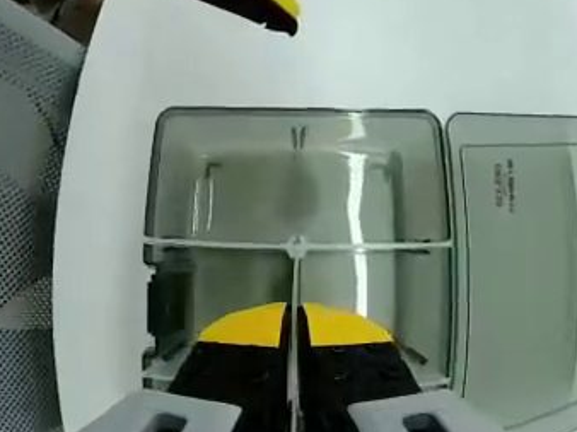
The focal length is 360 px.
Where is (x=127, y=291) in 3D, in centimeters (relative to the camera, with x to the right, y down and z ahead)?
(-8.2, 4.2, 17.2)

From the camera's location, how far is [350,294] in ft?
0.560

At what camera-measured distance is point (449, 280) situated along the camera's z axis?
130 mm

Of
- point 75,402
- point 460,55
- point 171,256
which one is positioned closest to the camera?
point 171,256

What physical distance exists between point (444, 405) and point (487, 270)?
0.303 feet

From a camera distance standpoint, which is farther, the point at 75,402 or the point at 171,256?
the point at 75,402

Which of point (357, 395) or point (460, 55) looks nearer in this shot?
point (357, 395)

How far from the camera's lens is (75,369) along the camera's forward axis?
0.544ft

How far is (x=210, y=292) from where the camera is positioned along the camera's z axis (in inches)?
6.73

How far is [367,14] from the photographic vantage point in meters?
0.191

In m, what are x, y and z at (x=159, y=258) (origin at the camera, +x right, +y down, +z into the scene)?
(-0.048, 0.017, 0.129)

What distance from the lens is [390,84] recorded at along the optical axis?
0.607 ft

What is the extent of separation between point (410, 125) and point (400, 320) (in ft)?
0.304

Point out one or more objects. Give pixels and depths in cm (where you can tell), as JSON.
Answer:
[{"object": "divider", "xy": [297, 246]}, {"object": "box", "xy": [296, 139], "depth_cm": 16.4}]

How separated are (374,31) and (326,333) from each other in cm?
17.5

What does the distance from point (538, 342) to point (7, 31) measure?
32.4cm

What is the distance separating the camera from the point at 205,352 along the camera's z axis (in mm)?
82

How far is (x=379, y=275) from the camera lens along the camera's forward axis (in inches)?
6.75
